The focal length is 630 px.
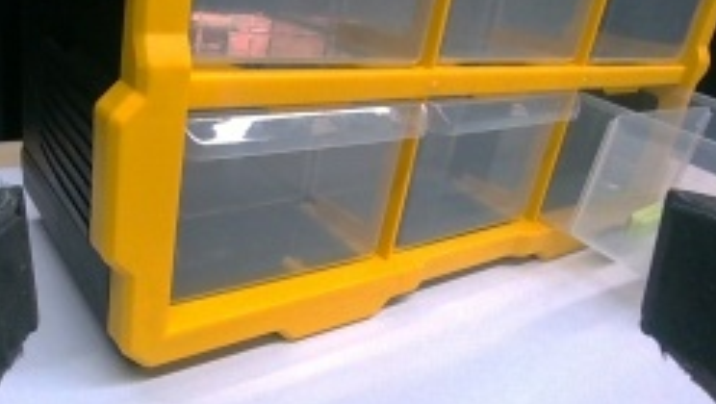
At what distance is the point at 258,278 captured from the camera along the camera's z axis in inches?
10.59

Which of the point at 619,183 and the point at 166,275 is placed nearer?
the point at 166,275

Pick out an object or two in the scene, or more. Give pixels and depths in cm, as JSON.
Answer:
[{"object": "pulled drawer", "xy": [705, 168], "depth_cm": 32.1}, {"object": "cabinet", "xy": [394, 67], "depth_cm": 26.6}]

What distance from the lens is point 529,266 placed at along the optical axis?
1.279 feet

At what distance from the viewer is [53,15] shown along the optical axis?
239 millimetres

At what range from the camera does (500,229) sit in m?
0.373

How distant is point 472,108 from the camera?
11.79 inches

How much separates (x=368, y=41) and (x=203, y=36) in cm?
7.4

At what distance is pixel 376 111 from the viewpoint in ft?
0.853

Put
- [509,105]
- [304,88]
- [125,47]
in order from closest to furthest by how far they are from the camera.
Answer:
[125,47] → [304,88] → [509,105]

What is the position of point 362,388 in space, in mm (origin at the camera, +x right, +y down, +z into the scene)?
(1, 76, 264)

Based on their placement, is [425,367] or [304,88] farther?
[425,367]

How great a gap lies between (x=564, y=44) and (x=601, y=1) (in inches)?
1.18

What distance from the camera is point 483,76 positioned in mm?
299

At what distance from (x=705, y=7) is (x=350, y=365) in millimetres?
330

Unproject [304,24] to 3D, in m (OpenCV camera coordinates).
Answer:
(-0.020, -0.065, 0.226)

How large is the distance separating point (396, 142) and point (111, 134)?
13.7 cm

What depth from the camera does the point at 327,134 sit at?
0.244m
